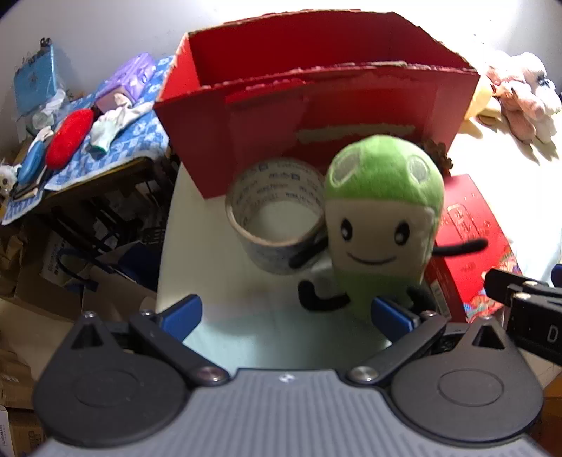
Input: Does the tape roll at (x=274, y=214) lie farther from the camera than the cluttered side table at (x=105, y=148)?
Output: No.
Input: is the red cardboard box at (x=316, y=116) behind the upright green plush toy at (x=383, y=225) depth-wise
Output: Yes.
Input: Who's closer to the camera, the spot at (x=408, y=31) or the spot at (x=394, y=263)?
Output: The spot at (x=394, y=263).
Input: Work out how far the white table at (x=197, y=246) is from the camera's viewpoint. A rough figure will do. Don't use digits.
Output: Two hundred seventy-three millimetres.
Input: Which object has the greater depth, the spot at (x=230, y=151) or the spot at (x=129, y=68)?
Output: The spot at (x=129, y=68).
